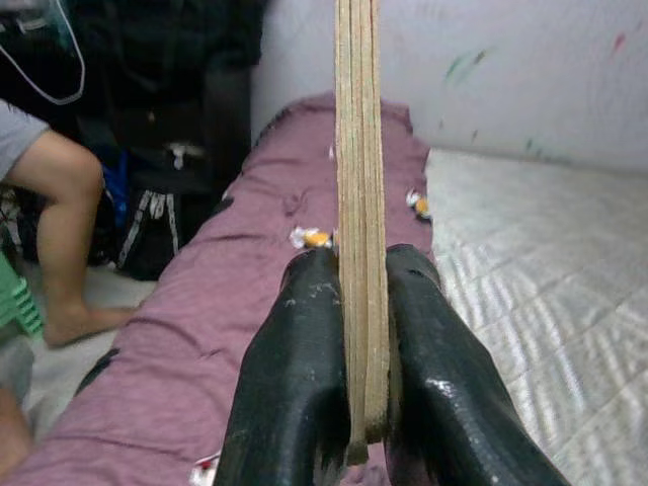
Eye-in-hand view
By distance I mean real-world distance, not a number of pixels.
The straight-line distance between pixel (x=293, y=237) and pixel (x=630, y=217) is 90.8 centimeters.
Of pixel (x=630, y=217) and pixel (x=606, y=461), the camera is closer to pixel (x=606, y=461).
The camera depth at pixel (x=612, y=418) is 54.4 centimeters.
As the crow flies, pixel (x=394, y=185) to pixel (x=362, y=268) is 98.1 centimeters.
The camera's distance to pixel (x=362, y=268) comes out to 7.4 centimeters.
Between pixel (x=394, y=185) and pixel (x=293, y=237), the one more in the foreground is pixel (x=293, y=237).
